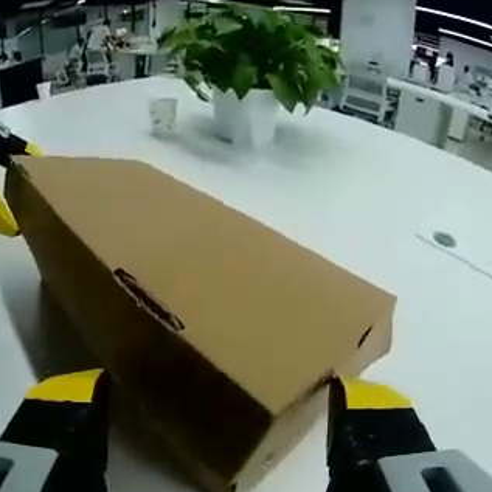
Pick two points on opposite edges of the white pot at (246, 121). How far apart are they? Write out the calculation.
Physical span ≈ 13.1 cm
Edges: (217, 118), (277, 119)
Span in the image = √((277 − 217)² + (119 − 118)²) = 60 px
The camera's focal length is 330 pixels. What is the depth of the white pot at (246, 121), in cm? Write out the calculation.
Depth = focal length × physical span / span in the image = 330 × 13.1 / 60 = 72.0 cm
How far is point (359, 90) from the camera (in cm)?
287.7
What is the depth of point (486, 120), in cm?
205.4
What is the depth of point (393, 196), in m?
0.517
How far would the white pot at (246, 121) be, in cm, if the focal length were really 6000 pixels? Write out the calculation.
Depth = focal length × physical span / span in the image = 6000 × 13.1 / 60 = 1310.0 cm
